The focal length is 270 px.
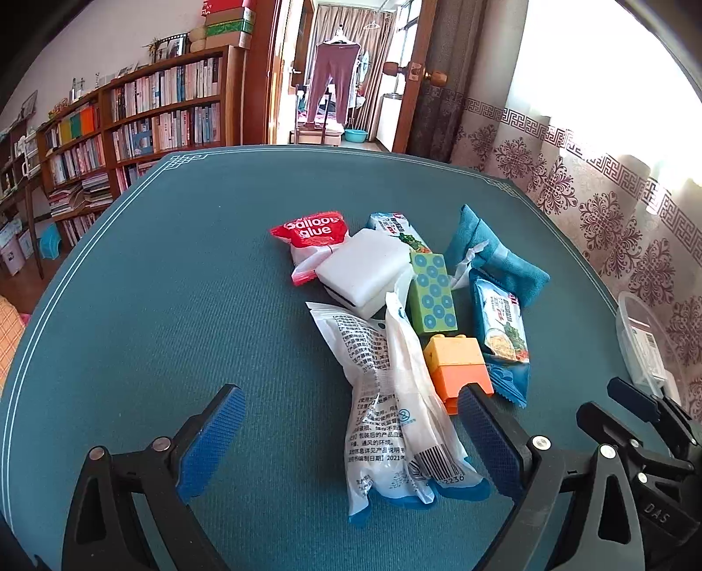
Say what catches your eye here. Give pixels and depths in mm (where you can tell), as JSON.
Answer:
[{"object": "white sponge block", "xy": [364, 268], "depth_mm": 174}, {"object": "patterned curtain", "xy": [592, 198]}, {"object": "green dotted block", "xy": [432, 292], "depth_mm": 187}, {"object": "blue towel", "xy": [496, 259], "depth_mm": 219}, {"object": "orange block", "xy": [459, 365], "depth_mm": 141}, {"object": "red glue packet", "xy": [312, 229], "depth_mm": 215}]

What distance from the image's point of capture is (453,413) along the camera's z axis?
0.457ft

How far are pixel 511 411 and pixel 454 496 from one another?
10.0 centimetres

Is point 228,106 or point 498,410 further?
point 228,106

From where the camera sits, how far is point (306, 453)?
127 millimetres

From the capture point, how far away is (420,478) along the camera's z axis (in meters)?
0.09

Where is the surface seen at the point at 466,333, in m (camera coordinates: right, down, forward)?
(0.088, 0.019, 0.198)

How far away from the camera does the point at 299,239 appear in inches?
8.00

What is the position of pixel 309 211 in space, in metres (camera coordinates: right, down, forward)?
(-0.048, -0.106, 0.280)

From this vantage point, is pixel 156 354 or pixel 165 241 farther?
pixel 165 241

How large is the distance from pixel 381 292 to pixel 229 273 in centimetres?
12.5

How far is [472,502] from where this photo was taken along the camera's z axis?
0.377 ft

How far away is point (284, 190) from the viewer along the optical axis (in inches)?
12.08

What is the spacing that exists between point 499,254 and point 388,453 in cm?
20.1

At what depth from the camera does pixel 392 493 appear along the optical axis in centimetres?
9.5

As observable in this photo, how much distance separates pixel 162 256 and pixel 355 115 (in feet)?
13.98

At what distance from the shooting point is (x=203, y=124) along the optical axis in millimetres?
952

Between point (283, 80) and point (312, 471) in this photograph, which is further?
point (283, 80)
